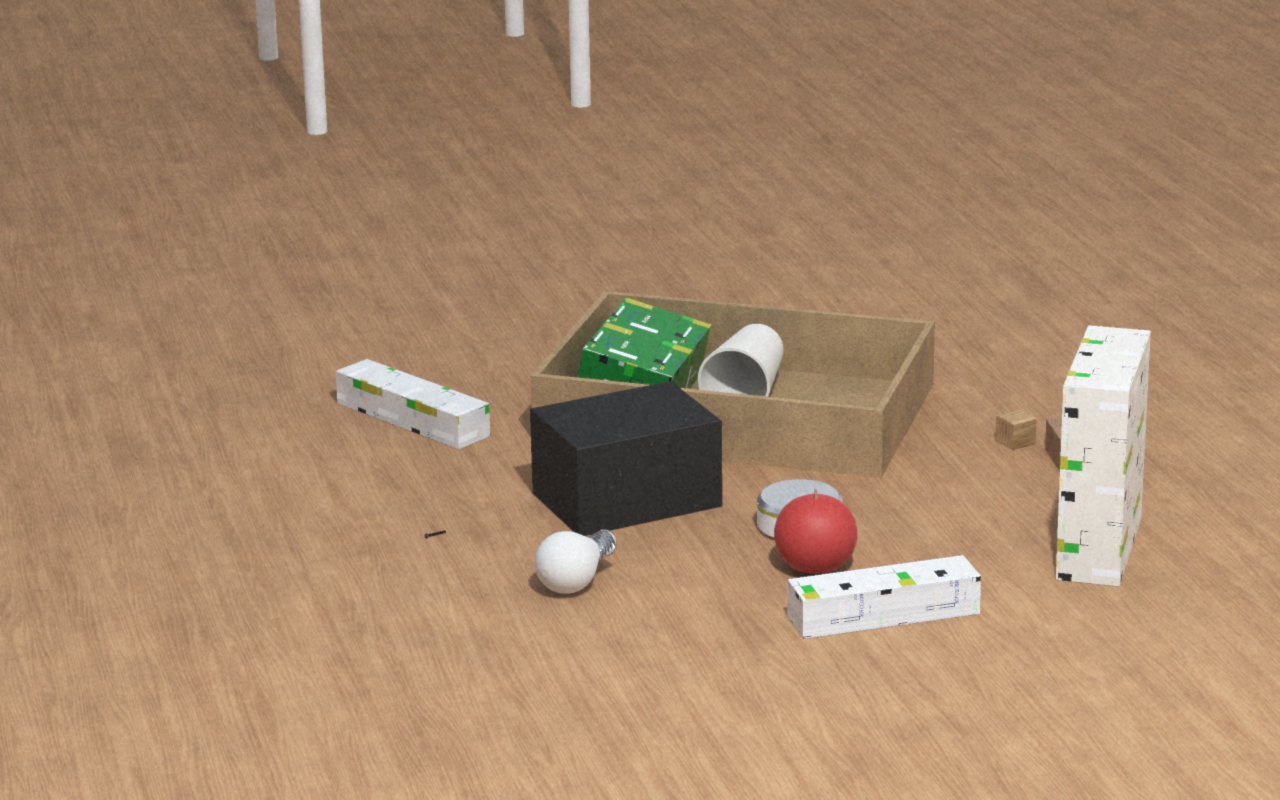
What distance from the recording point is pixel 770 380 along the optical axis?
334.1 centimetres

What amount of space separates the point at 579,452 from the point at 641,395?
0.147m

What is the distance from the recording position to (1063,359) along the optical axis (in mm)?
3508

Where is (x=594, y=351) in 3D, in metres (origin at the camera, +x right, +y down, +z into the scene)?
(-0.049, -0.052, 3.324)

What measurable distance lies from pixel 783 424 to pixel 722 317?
0.940ft

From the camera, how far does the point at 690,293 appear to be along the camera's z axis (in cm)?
372.0

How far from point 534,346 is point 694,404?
1.486ft

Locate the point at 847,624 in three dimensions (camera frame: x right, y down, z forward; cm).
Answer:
(19.3, 20.8, 289.1)

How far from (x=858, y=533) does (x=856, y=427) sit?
15.1 centimetres

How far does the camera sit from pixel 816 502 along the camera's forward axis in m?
2.987

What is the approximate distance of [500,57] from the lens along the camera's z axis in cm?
464.4

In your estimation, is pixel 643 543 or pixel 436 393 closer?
pixel 643 543

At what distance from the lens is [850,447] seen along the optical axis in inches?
126.53

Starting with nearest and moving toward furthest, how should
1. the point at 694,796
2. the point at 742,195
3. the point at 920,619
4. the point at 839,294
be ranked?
the point at 694,796, the point at 920,619, the point at 839,294, the point at 742,195

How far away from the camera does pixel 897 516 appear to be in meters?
3.129

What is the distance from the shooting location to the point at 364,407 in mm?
3392

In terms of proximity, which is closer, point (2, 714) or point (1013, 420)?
point (2, 714)
